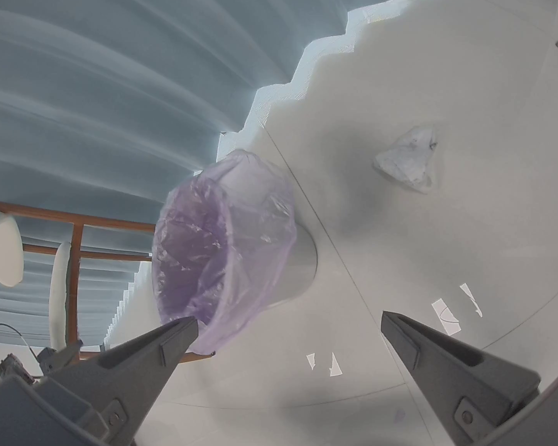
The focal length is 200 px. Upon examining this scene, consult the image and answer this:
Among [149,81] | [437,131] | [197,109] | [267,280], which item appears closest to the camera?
[267,280]

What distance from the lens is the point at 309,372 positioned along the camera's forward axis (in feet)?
1.184

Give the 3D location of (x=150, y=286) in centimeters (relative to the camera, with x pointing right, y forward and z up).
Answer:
(-64.3, 87.8, -31.5)

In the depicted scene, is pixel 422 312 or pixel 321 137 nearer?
pixel 422 312

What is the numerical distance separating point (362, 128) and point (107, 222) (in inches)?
28.05

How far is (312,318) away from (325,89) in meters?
0.541

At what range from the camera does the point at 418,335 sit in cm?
6.2

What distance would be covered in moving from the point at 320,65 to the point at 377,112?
256 millimetres

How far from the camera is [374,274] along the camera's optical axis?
319 millimetres

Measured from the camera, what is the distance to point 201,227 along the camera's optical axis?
322mm

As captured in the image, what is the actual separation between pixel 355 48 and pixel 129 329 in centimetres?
187.2

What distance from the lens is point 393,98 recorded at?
33.0cm

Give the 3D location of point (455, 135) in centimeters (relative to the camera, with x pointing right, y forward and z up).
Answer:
(30.3, 25.3, 15.4)

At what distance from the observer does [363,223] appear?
34.4 cm

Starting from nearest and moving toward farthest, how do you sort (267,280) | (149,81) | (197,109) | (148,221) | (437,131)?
(267,280) → (437,131) → (149,81) → (197,109) → (148,221)

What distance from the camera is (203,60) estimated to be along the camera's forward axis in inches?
15.73

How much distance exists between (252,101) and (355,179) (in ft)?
1.362

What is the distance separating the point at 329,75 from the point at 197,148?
435 millimetres

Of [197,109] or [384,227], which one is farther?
[197,109]

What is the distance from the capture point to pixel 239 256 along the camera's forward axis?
0.642 feet

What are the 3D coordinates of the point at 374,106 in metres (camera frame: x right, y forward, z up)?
(0.198, 0.355, 0.246)

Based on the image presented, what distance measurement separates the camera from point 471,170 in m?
0.234

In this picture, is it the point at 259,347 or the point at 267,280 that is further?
the point at 259,347
